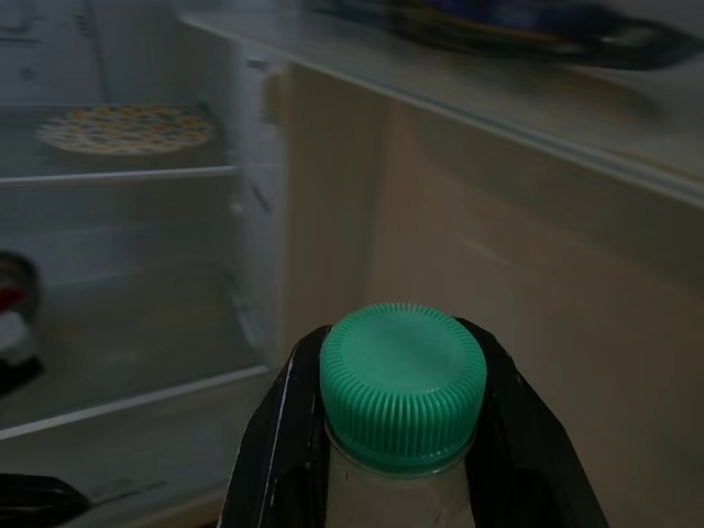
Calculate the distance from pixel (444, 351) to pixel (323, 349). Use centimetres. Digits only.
2
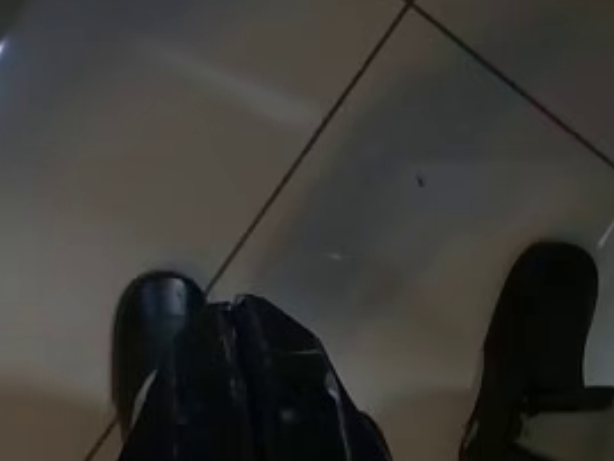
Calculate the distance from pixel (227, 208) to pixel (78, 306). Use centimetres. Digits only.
13
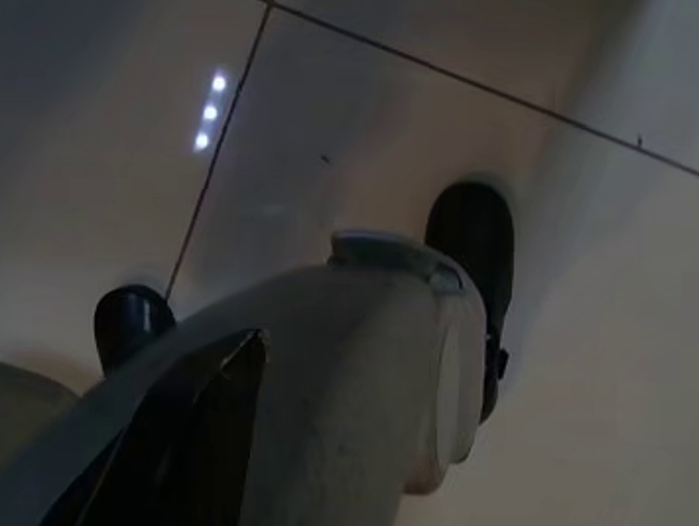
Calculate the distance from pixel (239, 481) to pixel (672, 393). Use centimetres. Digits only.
59
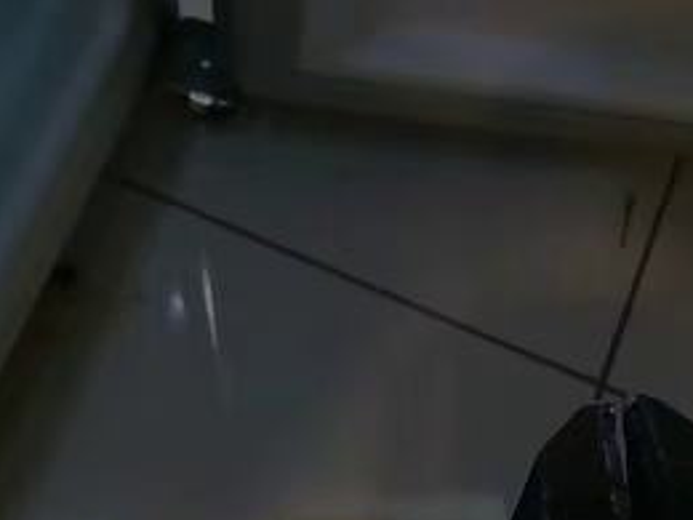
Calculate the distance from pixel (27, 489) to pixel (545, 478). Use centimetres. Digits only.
47
